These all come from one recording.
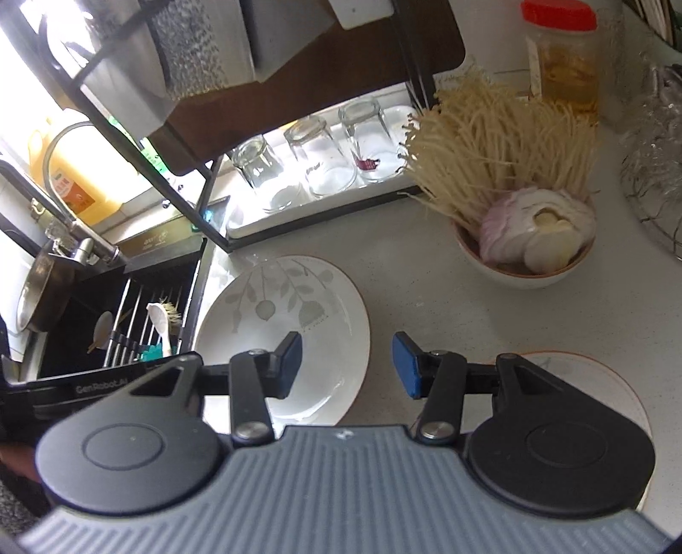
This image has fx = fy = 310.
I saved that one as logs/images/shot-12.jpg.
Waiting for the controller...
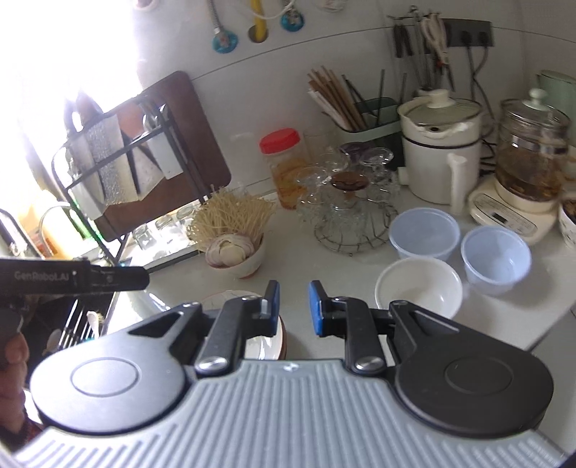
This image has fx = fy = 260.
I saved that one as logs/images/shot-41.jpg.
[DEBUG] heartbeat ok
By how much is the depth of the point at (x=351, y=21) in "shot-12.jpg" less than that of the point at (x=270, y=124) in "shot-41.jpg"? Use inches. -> 17
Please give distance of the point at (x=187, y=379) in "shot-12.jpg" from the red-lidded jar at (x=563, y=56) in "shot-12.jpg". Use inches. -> 16
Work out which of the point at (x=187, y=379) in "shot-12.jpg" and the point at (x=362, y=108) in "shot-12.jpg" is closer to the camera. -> point at (x=187, y=379) in "shot-12.jpg"
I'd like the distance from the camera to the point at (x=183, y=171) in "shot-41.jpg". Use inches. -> 19
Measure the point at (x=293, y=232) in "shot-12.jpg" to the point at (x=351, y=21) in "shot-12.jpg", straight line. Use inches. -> 10
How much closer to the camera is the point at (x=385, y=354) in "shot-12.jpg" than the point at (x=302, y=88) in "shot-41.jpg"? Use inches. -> 12
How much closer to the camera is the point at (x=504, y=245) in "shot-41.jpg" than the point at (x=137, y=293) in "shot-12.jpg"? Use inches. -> 7
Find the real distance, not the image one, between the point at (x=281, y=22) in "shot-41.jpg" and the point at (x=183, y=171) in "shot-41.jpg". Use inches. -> 16
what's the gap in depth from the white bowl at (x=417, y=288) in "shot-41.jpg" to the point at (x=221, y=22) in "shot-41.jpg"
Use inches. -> 4
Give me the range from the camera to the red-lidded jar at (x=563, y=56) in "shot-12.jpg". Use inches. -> 9
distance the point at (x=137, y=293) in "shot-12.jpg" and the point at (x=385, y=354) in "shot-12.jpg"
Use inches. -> 20
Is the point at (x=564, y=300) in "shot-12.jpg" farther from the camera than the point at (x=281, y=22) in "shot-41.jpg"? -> nope
